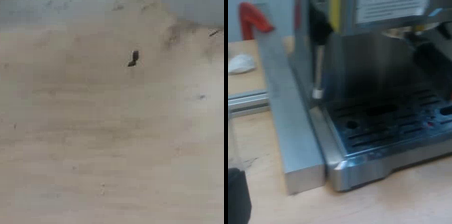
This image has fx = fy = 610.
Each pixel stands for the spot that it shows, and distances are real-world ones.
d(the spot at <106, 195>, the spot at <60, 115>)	6.5 centimetres
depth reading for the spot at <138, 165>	34.9 centimetres
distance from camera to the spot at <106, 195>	34.1 centimetres
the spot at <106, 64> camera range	39.6 centimetres
